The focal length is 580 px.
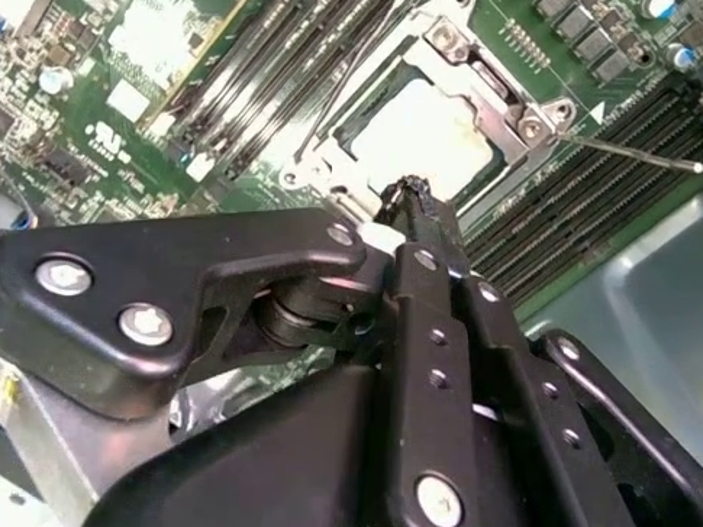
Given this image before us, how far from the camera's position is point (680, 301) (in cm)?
19.9

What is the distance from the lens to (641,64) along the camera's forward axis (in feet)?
0.664

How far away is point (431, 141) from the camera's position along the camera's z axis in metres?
0.217

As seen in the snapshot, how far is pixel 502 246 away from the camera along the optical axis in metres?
0.241

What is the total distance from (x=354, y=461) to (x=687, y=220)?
20.4 cm

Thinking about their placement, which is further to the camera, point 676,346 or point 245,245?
point 676,346

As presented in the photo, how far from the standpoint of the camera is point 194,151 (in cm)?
22.3

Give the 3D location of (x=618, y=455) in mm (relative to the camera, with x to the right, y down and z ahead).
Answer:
(49, 35, 103)

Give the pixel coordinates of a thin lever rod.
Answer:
(638, 154)

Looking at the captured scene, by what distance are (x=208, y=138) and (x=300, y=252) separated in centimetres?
14.0

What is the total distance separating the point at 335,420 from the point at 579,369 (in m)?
0.059

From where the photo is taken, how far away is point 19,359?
7.4 centimetres

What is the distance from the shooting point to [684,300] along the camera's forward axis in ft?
0.648

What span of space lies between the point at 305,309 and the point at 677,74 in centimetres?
17.2

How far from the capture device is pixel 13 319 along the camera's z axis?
71 mm

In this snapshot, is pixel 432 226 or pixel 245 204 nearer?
pixel 432 226

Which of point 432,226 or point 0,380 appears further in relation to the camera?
point 432,226

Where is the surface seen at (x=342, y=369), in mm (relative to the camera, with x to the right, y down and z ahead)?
(-1, 17, 91)
